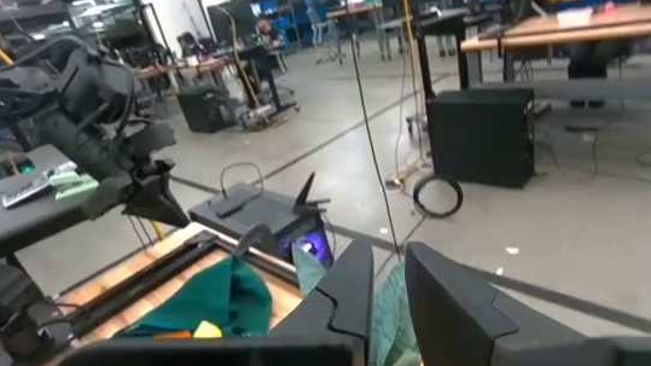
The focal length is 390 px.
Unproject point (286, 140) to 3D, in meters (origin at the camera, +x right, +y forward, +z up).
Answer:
(-0.410, 4.287, 0.454)

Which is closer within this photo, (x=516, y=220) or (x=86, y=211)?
(x=86, y=211)

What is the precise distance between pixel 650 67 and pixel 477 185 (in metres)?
2.001

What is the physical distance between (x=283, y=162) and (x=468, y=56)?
1830mm

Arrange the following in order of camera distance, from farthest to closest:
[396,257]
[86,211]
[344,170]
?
[344,170] → [396,257] → [86,211]

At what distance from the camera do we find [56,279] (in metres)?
2.769

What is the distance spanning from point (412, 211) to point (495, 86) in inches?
38.64

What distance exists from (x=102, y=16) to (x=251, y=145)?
2603mm

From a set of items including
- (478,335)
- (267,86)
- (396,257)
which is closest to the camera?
(478,335)

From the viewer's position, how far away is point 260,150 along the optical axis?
4207 mm

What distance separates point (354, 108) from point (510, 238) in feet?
10.168

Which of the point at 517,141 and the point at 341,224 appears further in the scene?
the point at 341,224

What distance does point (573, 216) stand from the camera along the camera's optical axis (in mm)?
1990

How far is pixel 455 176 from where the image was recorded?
256.6 centimetres

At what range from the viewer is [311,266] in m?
0.384

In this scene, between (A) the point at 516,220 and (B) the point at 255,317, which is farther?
(A) the point at 516,220

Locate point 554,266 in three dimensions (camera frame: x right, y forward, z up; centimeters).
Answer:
(104.5, 172.2, -37.9)

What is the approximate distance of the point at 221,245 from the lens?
0.879 m

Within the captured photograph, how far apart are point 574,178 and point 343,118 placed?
103.33 inches

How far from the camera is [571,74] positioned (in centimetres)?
276.3

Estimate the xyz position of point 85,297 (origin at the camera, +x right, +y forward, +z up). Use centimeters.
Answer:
(-49.1, 81.6, -23.5)

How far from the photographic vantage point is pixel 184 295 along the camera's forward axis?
27.25 inches

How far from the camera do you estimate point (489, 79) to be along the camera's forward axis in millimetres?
3097
